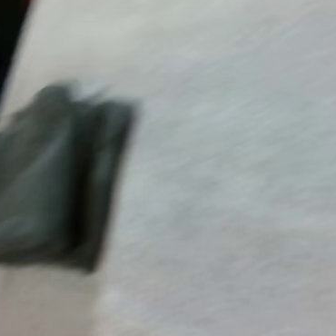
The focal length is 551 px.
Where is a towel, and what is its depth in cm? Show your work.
Position in the image: (32, 199)
Edges: (13, 264), (57, 84)
Span in pixels = √((57 − 13)² + (264 − 84)²) = 185 px
True span ≈ 16.0 cm
Depth = focal length × true span / span in pixels = 551 × 16.0 / 185 = 47.7 cm
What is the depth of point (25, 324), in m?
0.565
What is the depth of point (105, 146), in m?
0.492
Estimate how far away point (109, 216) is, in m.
0.498
